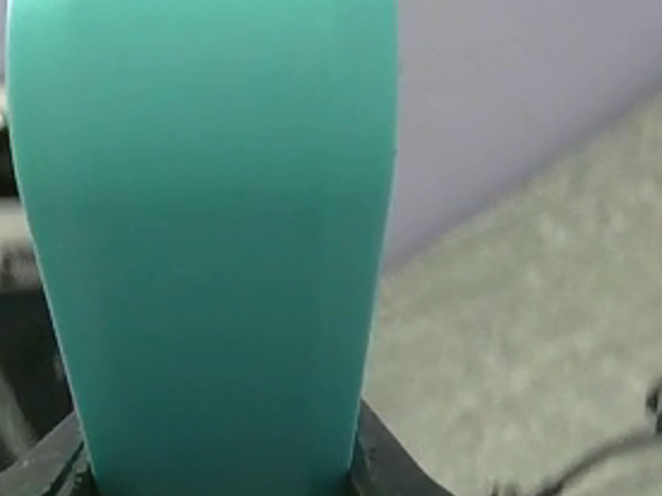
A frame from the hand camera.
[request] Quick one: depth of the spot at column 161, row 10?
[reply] 76 mm.
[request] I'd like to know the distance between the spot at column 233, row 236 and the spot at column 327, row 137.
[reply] 12 mm.
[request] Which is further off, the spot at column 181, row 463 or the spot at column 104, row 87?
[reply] The spot at column 181, row 463.
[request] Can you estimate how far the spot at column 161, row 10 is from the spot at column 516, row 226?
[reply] 776 mm.
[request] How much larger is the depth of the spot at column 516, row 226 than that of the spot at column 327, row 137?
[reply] 754 mm.
